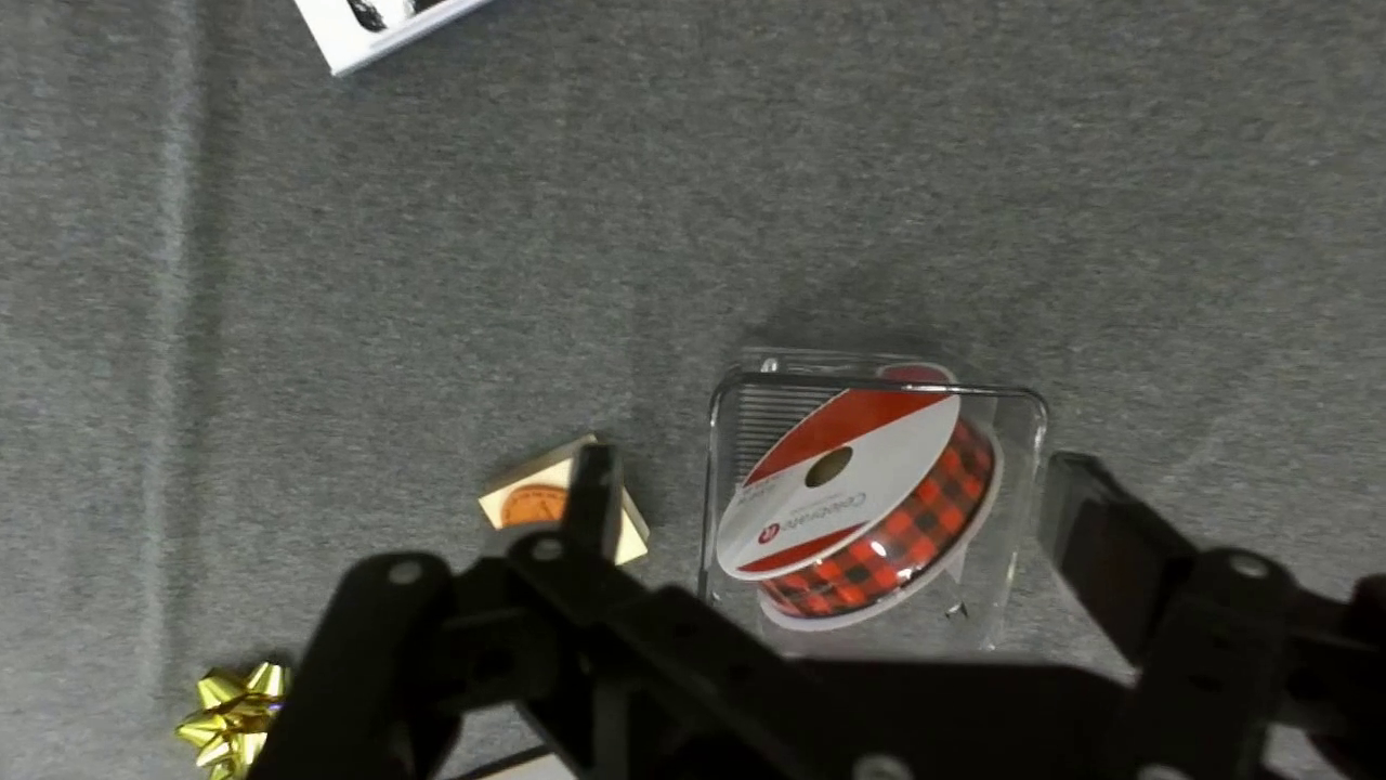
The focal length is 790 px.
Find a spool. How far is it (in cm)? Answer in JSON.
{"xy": [859, 507], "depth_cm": 23.2}
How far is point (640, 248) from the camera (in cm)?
29.7
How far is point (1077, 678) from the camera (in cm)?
9.5
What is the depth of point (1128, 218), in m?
0.291
